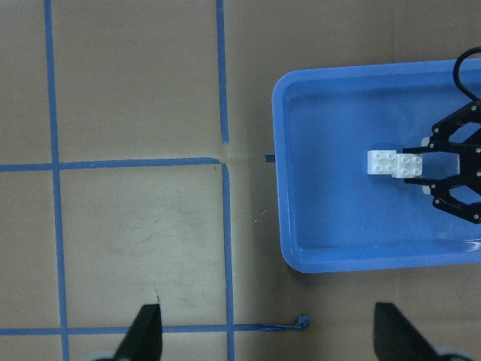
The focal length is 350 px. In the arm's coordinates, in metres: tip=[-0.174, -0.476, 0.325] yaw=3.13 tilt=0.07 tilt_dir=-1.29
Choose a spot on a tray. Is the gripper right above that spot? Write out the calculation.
Tray: pixel (348, 219)
Going straight down, the gripper lands at: (256, 213)
Offset right in the image: about 0.128 m
Offset up in the image: about -0.011 m
Image right, in the arm's axes = (cos(yaw), sin(yaw)) = (cos(3.13), sin(3.13)) = (-1.000, 0.012)
Image up, in the arm's axes = (-sin(yaw), cos(yaw)) = (-0.012, -1.000)
Move = offset right * image right + offset up * image up = 0.128 * (-1.000, 0.012) + (-0.011) * (-0.012, -1.000) = (-0.128, 0.013) m
Target = tip + move = (-0.174, -0.476) + (-0.128, 0.013) = (-0.302, -0.463) m
Distance to move = sqrt((-0.128)^2 + 0.013^2) = 0.129 m
Lined up (within 0.02 m)? 0.129 >= 0.02, so no
